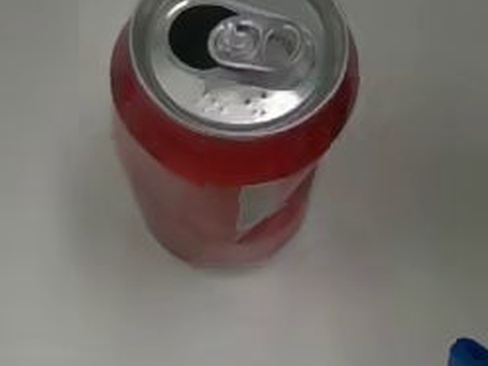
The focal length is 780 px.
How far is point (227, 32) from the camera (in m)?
0.20
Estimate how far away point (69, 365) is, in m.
0.28
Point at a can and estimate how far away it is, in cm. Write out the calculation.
Pixel: (227, 103)
Endpoints: (112, 55), (326, 151)
Apparent span = √((326 - 112)² + (151 - 55)²) = 235 px
True span ≈ 6.1 cm
Depth = focal length · true span / apparent span = 780 · 6.1 / 235 = 20.2 cm
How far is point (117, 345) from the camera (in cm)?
28.3
